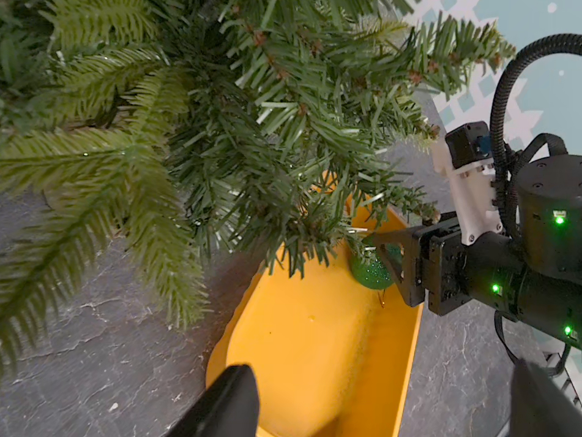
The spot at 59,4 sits one hundred fifty-six millimetres from the camera.
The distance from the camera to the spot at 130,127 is one hundred seventy-nine millimetres.
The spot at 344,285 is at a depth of four hundred fifty-one millimetres.
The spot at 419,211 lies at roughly one hundred fifty-eight millimetres from the camera.
